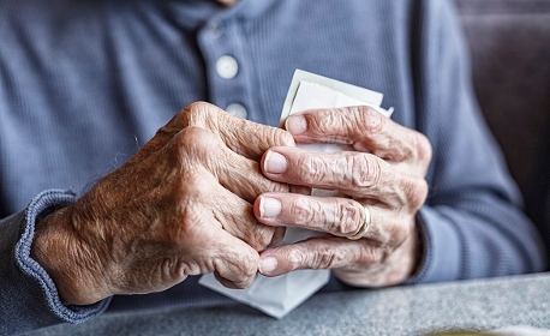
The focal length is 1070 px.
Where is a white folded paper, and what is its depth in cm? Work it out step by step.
Position in the image: (300, 281)
Edges: (267, 312), (332, 79)
Size in the image = √((332 - 267)² + (312 - 79)²) = 242 px
True size ≈ 14.5 cm
Depth = focal length × true size / size in the image = 1070 × 14.5 / 242 = 64.1 cm
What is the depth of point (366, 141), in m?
0.613
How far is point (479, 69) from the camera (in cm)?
96.1
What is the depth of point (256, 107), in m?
0.774
